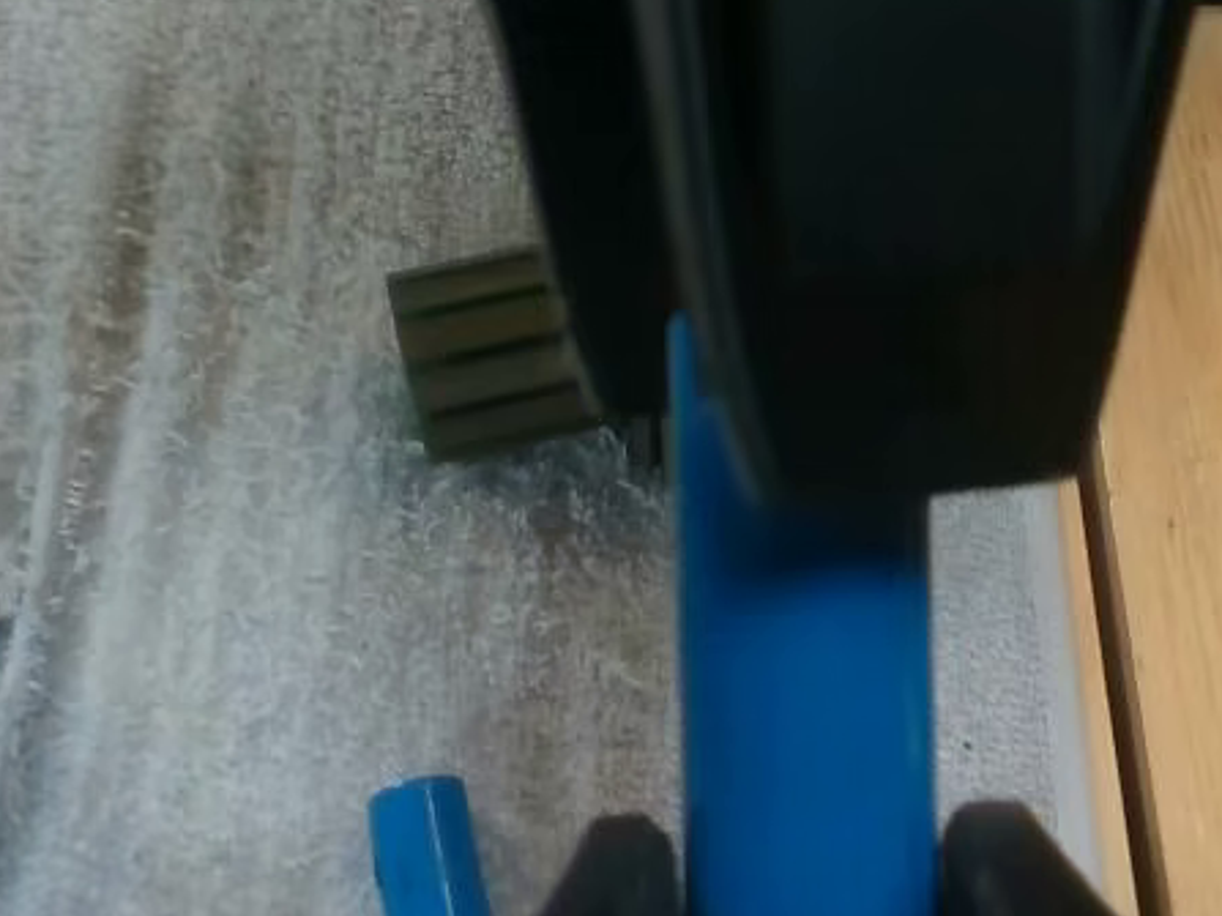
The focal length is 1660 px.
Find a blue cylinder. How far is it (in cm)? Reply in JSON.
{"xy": [802, 608], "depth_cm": 9.3}
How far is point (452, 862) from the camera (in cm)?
30.0
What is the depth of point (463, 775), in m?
0.321
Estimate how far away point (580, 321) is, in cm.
12.4
